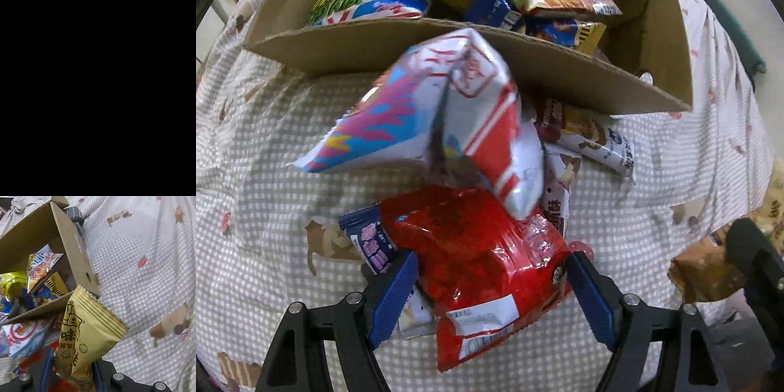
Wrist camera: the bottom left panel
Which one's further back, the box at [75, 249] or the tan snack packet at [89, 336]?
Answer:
It would be the box.
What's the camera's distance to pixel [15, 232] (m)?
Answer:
Somewhere near 0.239 m.
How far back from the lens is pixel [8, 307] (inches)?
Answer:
Close to 9.8 in.
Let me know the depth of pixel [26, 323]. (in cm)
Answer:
Somewhere near 20.9 cm.
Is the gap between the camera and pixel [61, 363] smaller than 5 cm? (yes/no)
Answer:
No.
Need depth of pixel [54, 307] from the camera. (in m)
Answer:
I'd say 0.209 m.
